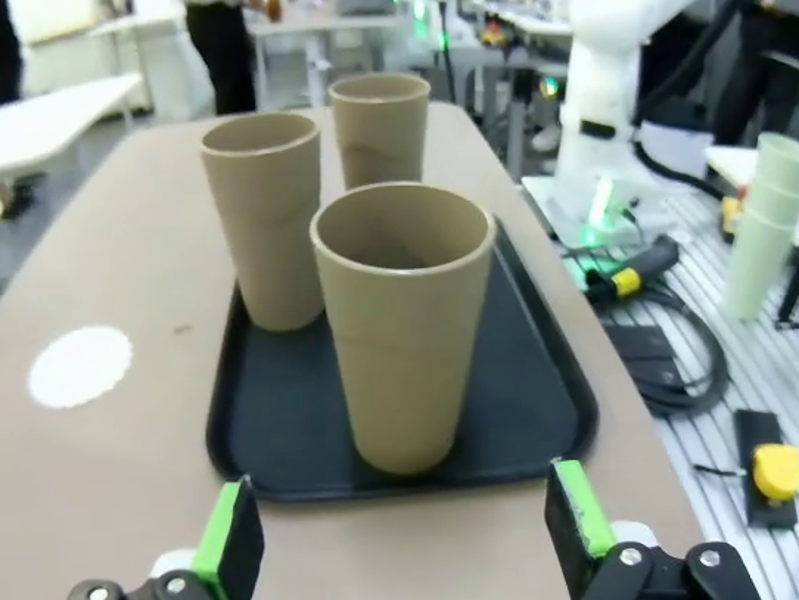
In the picture, would the cup be moved right or left to get to the black tray @ (x=276, y=431)? left
Would you say the cup is narrower than 9.6 centimeters? Yes or no? yes
In the image, going from the cup to the black tray @ (x=276, y=431), is the direction up or down? down
